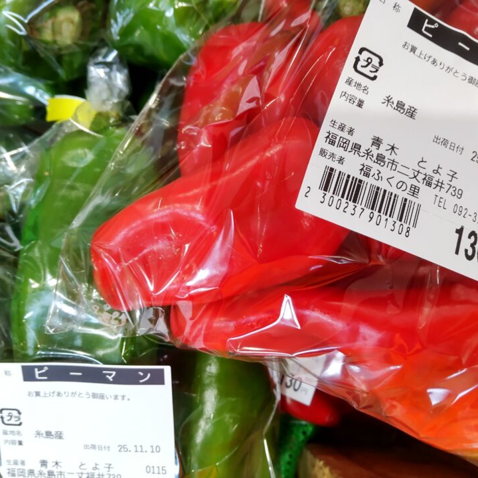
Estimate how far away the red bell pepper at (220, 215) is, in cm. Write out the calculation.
Edge pixels: (91, 257), (311, 153)
Real span ~ 7.2 cm
Span in the image = sqrt((311 - 91)**2 + (257 - 153)**2) = 243 px
Focal length ~ 440 px
Depth = focal length * real span / span in the image = 440 * 7.2 / 243 = 13.0 cm
